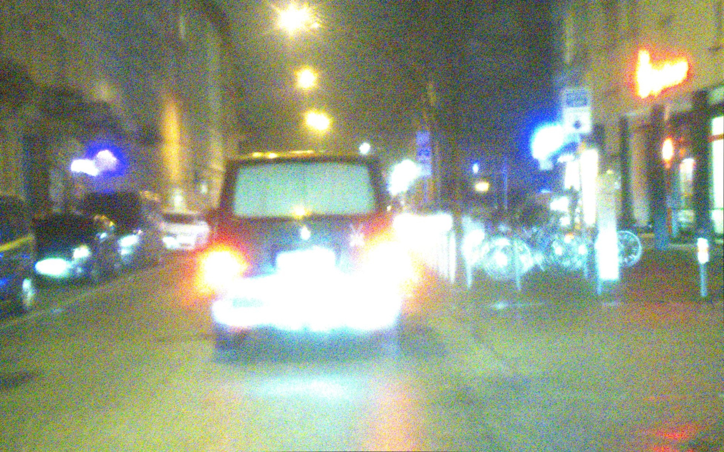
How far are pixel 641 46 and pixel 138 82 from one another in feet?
110

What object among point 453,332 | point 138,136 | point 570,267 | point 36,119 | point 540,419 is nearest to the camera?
point 540,419

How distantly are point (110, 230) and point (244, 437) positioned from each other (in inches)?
729

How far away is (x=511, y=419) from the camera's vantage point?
867 cm

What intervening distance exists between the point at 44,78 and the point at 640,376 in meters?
32.9

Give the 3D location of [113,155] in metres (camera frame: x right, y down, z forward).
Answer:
(-9.73, -2.59, 51.04)

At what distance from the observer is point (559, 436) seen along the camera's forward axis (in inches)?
322

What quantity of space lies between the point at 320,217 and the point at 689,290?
342 inches

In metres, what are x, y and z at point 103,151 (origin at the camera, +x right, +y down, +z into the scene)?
(-10.05, -2.73, 50.74)

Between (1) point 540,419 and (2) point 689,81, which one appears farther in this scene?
(2) point 689,81

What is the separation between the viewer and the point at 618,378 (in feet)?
34.8

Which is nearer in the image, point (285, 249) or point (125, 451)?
point (125, 451)

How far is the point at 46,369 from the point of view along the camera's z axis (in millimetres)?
12266

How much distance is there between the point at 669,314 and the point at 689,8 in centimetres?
1164

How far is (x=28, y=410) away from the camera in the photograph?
9.67 metres

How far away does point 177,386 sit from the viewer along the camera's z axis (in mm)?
10392

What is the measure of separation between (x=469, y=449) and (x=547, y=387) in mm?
2368

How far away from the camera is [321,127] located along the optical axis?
11.7m

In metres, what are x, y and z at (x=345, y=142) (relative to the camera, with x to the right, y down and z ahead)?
(-0.12, -0.72, 11.74)

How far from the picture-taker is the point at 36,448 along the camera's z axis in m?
8.23

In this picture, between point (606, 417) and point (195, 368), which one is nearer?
point (606, 417)

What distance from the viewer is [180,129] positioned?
73.3 metres

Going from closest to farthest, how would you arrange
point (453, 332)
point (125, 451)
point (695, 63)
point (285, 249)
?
point (125, 451) → point (285, 249) → point (453, 332) → point (695, 63)
